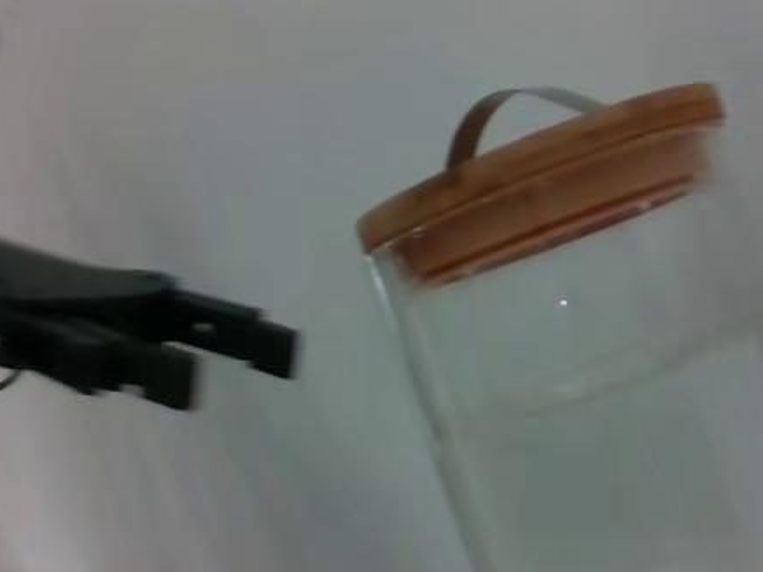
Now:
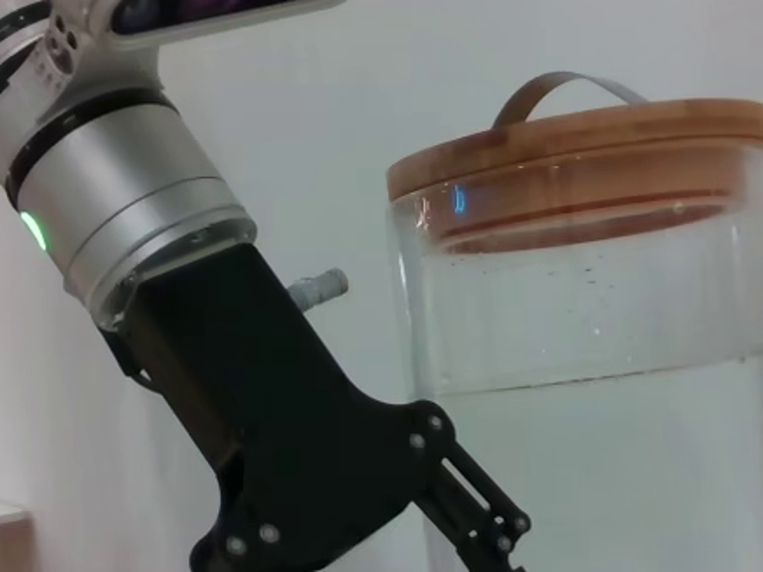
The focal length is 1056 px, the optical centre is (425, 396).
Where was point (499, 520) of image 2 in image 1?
moved
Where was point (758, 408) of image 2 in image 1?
out of view
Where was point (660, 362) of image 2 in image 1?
[663, 359]
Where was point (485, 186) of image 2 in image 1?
[453, 224]
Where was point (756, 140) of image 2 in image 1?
[709, 119]
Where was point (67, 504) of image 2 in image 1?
out of view
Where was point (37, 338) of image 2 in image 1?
[62, 419]
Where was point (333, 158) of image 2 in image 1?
[306, 194]
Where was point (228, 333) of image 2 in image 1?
moved
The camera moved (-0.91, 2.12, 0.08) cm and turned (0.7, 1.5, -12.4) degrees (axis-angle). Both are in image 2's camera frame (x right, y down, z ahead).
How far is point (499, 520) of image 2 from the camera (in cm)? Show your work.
Match in image 1: it moved, so can't triangulate
Estimated depth: about 35.8 cm
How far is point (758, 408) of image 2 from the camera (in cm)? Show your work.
Match in image 1: out of view, so can't triangulate
Estimated depth: about 39.1 cm
